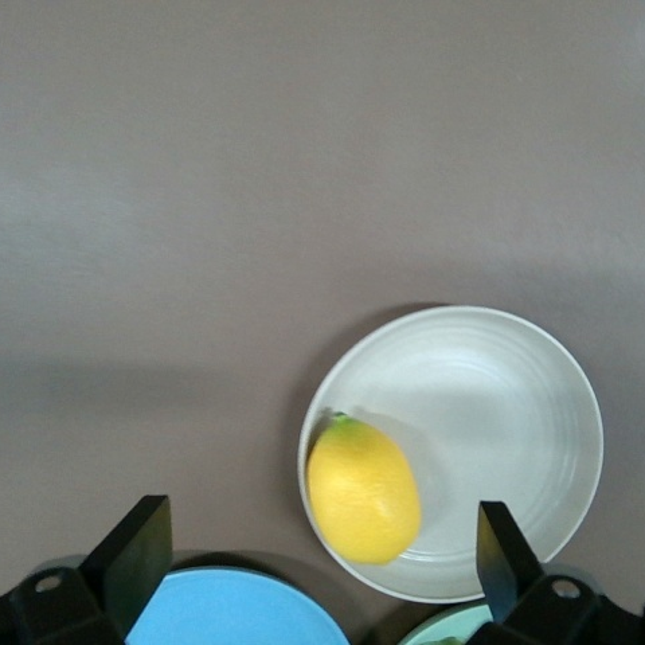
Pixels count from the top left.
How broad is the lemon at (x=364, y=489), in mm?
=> 61 mm.
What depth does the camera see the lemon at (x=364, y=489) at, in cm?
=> 28.6 cm.
